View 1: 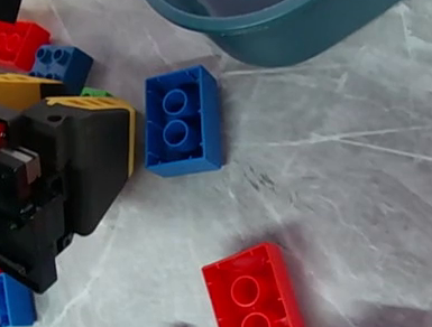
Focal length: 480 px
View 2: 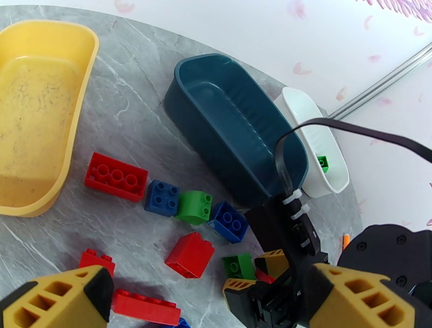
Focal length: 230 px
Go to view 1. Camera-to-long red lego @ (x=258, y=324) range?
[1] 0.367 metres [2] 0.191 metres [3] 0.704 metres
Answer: 2
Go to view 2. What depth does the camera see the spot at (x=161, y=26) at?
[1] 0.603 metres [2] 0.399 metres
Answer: 2
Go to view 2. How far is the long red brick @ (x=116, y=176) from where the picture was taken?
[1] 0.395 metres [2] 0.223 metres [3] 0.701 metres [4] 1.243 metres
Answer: 2
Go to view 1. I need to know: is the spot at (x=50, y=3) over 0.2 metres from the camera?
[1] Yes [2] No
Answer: 1
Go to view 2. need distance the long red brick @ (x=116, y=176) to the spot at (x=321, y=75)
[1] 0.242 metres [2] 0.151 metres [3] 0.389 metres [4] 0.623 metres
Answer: 4
